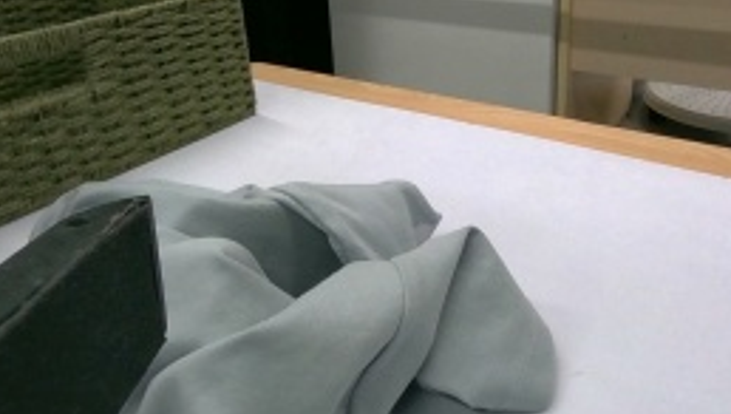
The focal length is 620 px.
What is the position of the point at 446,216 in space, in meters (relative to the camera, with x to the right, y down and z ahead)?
(0.052, 0.006, 0.386)

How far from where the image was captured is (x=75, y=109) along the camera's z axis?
45.1 centimetres

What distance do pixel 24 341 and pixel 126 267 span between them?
2.0 cm

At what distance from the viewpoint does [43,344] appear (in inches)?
2.66

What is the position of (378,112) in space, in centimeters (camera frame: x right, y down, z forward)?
(1.3, -8.7, 56.0)

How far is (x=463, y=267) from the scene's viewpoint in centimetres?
25.6

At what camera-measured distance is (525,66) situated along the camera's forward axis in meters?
1.62

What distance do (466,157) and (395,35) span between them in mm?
1453

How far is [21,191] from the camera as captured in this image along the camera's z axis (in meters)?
0.44

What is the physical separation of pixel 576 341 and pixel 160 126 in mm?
369

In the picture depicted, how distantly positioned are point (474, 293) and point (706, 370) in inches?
4.19

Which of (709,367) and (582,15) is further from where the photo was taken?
(582,15)

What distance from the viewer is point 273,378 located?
8.03 inches

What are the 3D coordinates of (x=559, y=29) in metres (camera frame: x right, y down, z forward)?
(0.499, -0.455, 1.528)

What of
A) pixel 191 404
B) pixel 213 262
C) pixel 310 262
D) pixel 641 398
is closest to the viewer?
pixel 191 404

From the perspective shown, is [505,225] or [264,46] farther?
[264,46]

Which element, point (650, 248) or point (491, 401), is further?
point (650, 248)

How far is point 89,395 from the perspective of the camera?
0.249 ft

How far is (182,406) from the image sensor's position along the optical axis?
0.20 metres

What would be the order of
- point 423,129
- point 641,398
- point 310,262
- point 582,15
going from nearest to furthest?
point 641,398 < point 310,262 < point 423,129 < point 582,15

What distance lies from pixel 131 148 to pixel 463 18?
4.406 feet

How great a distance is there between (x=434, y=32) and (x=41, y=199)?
145.2 centimetres

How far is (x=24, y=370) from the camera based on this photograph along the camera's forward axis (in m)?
0.06
